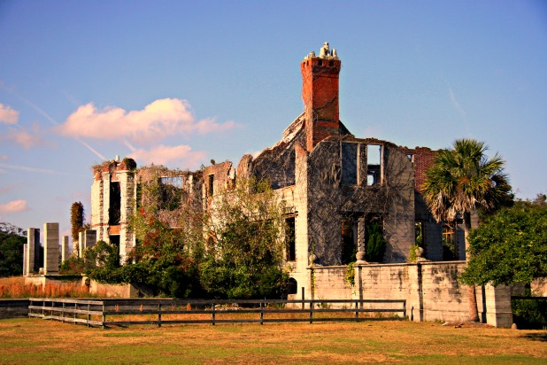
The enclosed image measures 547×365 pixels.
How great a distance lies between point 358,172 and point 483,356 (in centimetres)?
2274

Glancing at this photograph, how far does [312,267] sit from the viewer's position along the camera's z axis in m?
36.3

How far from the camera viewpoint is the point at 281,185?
42.4 metres

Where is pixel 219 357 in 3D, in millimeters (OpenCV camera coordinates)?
(-1216, 3970, 16609)

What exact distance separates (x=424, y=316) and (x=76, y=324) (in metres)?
12.7

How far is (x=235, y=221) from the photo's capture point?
40969mm

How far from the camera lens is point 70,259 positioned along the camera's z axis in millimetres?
52844

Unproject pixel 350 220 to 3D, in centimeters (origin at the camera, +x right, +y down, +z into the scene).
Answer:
(416, 202, 3925)

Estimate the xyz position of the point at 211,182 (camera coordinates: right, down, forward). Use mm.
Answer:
(-4084, -29, 48562)

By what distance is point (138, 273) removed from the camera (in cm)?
3966

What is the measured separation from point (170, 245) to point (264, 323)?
1674 centimetres

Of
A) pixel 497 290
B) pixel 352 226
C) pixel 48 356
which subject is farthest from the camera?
pixel 352 226

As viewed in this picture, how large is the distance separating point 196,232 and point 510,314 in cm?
2195

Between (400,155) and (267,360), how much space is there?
1028 inches

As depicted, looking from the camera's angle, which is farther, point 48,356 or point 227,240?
point 227,240

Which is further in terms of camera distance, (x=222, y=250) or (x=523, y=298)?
(x=222, y=250)

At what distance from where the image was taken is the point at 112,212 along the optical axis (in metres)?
53.5

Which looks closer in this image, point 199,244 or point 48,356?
point 48,356

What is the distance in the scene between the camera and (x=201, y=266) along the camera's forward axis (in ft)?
128

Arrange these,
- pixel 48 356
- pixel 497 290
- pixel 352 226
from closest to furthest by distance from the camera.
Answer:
pixel 48 356
pixel 497 290
pixel 352 226

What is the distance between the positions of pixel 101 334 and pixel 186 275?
1675cm

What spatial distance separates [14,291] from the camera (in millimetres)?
34062

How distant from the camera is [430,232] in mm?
41969
